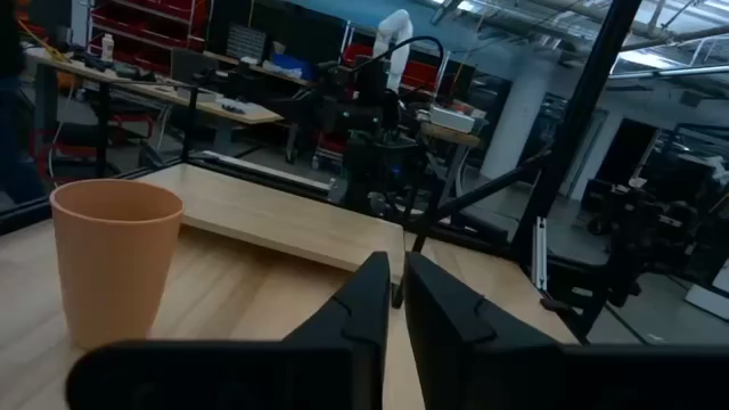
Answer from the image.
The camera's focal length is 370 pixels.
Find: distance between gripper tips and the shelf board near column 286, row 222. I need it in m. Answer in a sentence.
Right now, the shelf board near column 286, row 222 is 0.438 meters from the gripper tips.

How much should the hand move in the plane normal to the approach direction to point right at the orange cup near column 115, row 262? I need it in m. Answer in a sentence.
Aligning the claw with the orange cup near column 115, row 262 in the end effector's frame takes 0.190 meters left and 0.070 meters down.

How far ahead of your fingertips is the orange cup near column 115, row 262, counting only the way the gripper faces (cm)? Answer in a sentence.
Along the gripper's pointing direction, the orange cup near column 115, row 262 lies ahead of the fingertips by 13.5 centimeters.

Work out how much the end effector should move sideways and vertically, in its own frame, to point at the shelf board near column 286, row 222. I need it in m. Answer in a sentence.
To line the gripper up with the shelf board near column 286, row 222 in its own frame, it should move 0.127 meters left and 0.144 meters down.

